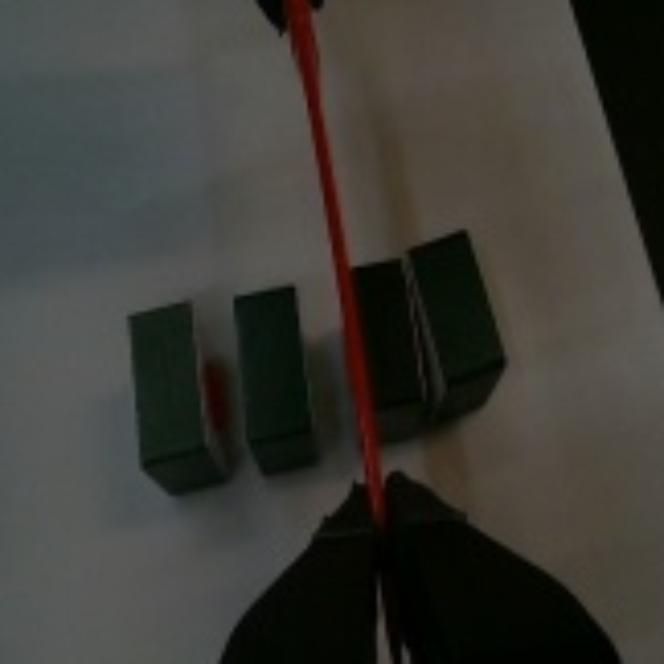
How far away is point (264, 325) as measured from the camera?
200mm

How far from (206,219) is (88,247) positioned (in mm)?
48

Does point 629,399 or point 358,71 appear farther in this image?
point 358,71

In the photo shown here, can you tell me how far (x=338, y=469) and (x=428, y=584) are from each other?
13.7cm

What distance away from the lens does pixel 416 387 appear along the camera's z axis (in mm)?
194

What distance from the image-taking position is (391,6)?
0.918ft

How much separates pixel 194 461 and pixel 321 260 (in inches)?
3.26

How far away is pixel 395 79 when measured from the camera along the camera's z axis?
0.27 meters

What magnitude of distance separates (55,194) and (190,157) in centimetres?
5.6

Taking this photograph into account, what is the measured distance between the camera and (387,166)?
25.9cm

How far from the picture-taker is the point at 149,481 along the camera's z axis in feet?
0.76

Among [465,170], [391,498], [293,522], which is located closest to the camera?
[391,498]

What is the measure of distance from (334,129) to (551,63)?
0.307ft

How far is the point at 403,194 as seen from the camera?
10.06 inches

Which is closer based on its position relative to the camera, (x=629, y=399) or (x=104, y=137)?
(x=629, y=399)

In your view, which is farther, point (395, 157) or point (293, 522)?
point (395, 157)

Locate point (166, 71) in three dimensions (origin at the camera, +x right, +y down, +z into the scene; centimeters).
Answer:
(-6.9, -8.1, 27.8)

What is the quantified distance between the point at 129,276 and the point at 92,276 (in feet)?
0.05

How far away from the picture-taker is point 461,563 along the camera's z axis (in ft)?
0.31

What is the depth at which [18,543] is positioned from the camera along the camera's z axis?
0.23 meters

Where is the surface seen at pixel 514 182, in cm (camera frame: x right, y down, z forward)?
(7.3, -4.5, 25.4)

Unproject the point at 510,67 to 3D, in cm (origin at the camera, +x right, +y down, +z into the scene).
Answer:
(7.5, -8.2, 26.8)

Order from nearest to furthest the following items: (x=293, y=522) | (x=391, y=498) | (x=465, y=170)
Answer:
(x=391, y=498), (x=293, y=522), (x=465, y=170)
